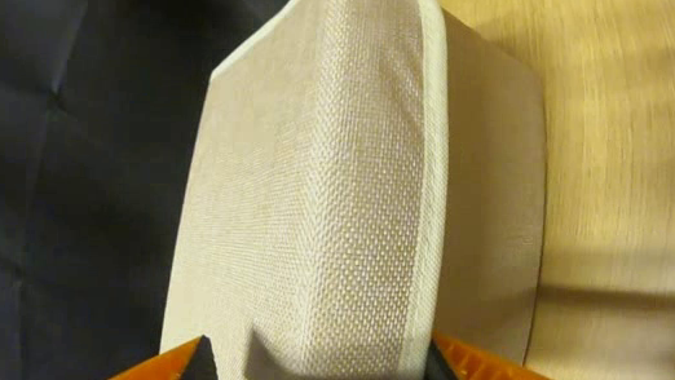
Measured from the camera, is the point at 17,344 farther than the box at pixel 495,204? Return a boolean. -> true
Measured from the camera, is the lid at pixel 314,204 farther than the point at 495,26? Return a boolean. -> false
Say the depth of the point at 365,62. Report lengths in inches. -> about 5.7 inches
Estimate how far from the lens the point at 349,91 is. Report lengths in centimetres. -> about 14.3 centimetres
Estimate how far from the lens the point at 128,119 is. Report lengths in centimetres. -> about 74.5 centimetres
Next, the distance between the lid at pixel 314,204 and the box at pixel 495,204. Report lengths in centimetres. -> about 11.7 centimetres
